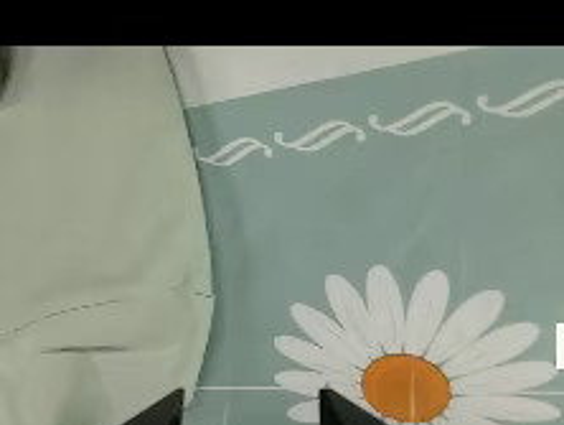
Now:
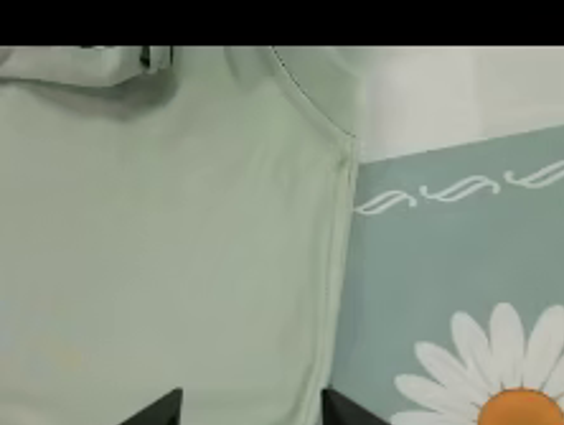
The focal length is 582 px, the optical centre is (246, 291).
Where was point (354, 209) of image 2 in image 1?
[203, 160]
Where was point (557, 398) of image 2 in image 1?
[441, 365]
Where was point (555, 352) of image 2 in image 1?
[436, 319]
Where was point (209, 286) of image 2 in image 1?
[72, 242]
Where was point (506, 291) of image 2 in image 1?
[381, 254]
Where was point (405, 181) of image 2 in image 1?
[256, 126]
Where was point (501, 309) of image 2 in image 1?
[377, 272]
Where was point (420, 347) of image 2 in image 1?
[296, 309]
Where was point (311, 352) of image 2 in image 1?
[187, 311]
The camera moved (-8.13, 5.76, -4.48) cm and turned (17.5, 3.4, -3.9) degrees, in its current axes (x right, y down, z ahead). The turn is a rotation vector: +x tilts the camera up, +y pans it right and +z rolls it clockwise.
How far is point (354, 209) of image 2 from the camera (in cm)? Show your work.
In image 1: (203, 160)
Lens distortion: small
With the camera's turn undone = (203, 160) rotated by (-17.5, -3.4, 3.9) degrees = (172, 336)
Disparity in x = 172 − 354 = -182 px
Pixels from centre = 172 − 246 = -74 px
Depth = (focal length × move right − pixels from centre × move ahead) ÷ disparity = (582 × (-8.13) − (-74) × (-4.48)) ÷ (-182) = (-4731.66 − 331.52) ÷ (-182) = -5063.18 ÷ (-182) = 27.8 cm
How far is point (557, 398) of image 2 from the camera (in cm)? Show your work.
In image 1: (441, 365)
Lens distortion: small
With the camera's turn undone = (441, 365) rotated by (-17.5, -3.4, 3.9) degrees = (407, 569)
Disparity in y = 569 − 398 = 171 px
Pixels from centre = 569 − 291 = 278 px
Depth = (focal length × move down − pixels from centre × move ahead) ÷ disparity = (582 × 5.76 − 278 × (-4.48)) ÷ 171 = (3352.32 − (-1245.44)) ÷ 171 = 4597.76 ÷ 171 = 26.9 cm
